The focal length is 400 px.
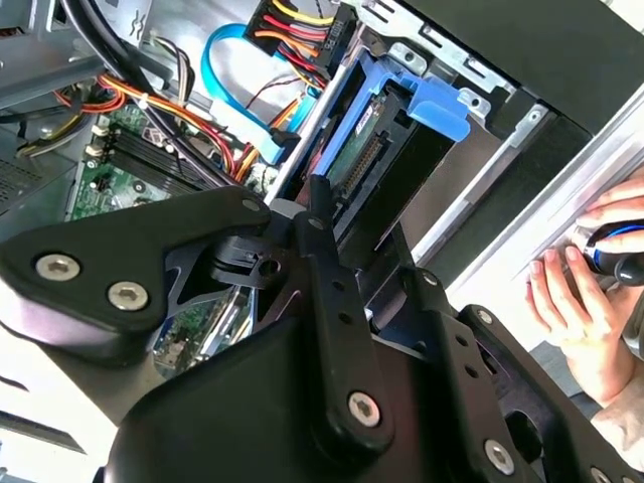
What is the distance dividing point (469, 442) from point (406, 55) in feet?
0.49

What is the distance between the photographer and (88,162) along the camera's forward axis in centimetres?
34.8

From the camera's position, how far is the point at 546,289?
1.294 ft

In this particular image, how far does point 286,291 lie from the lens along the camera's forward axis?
0.10 meters

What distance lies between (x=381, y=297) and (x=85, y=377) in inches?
3.51

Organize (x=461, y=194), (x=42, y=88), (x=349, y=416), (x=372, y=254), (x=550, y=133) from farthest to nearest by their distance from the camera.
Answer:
(x=42, y=88), (x=461, y=194), (x=550, y=133), (x=372, y=254), (x=349, y=416)

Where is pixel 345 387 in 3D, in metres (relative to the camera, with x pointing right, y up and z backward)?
(0.004, -0.025, -0.066)

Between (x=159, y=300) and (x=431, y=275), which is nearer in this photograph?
(x=159, y=300)

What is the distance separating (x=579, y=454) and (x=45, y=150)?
1.316 ft

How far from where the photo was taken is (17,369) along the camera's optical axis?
66mm

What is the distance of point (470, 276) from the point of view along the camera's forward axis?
421mm

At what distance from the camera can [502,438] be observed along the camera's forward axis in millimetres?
72

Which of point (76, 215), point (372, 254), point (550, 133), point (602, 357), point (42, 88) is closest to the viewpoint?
point (372, 254)

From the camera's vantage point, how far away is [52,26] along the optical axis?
0.723 ft

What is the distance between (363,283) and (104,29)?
191 mm

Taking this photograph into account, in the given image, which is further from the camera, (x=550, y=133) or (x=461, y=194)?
(x=461, y=194)

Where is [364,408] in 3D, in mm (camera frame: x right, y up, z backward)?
(7, -28, -65)

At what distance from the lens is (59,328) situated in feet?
0.20

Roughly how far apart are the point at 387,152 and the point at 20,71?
0.21 m

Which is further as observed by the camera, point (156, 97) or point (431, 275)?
point (156, 97)

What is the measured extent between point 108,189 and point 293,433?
1.200 feet

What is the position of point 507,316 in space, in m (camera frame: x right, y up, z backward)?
(0.210, -0.087, -0.446)

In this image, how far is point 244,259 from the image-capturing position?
0.351ft
